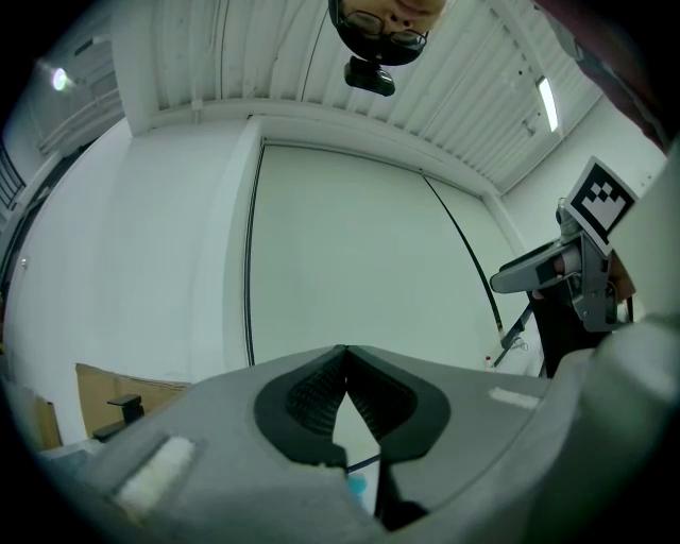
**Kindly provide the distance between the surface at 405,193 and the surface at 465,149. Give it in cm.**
170 centimeters

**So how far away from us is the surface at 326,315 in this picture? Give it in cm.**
66 centimeters

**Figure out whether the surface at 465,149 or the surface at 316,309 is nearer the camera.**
the surface at 316,309

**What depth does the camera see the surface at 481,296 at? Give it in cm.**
106 centimeters

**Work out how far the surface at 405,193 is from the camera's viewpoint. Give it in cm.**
129 centimeters

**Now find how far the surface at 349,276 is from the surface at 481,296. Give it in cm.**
117 centimeters

